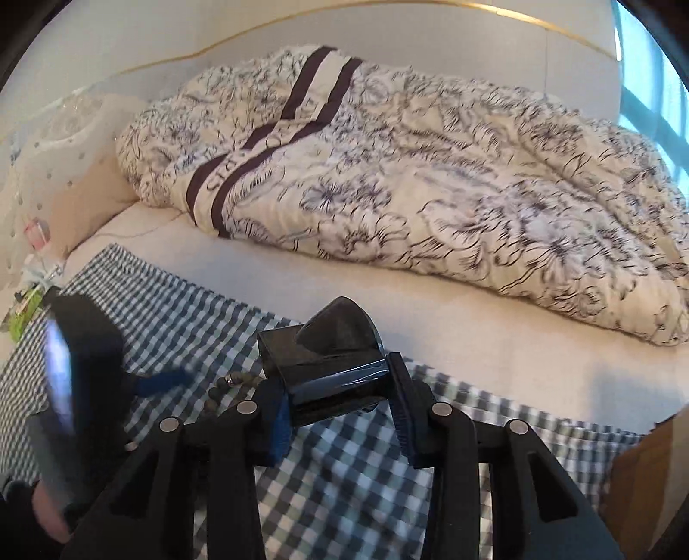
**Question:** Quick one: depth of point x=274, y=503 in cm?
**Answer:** 13.4

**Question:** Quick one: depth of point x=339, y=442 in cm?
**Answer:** 16.9

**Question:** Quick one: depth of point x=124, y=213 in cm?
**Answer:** 55.9

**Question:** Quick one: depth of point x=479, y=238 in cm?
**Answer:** 23.7

